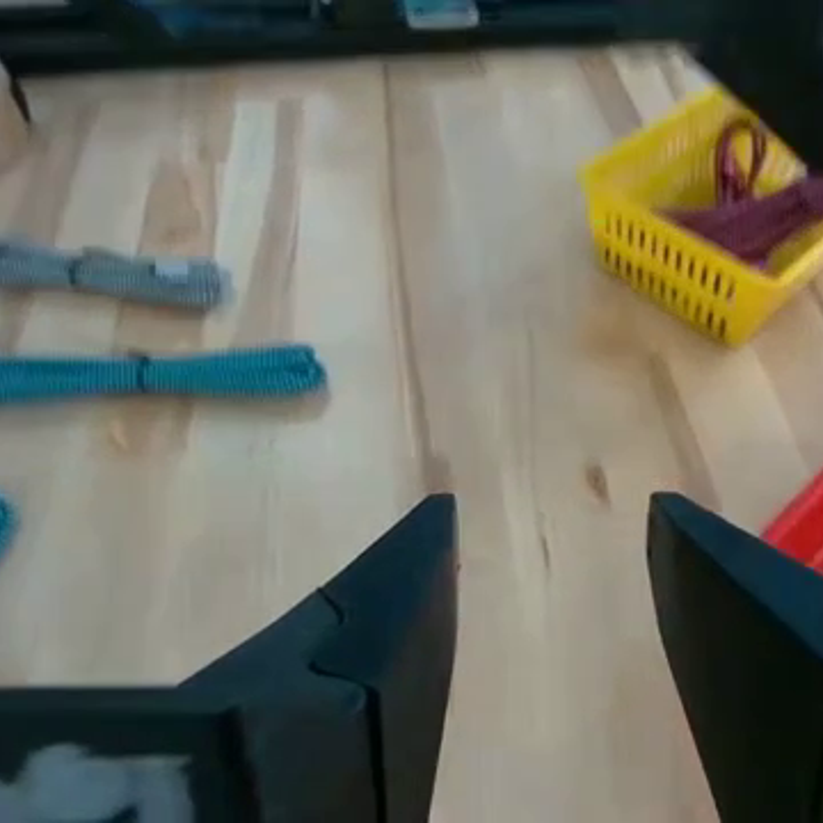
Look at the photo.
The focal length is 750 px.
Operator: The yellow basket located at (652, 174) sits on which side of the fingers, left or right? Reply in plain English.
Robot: To bring the tool in line with the yellow basket, nudge it right.
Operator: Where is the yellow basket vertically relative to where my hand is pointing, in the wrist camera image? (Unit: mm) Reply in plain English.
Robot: The up/down move of the end effector in its own frame that lines it up with the yellow basket is 33 mm up.
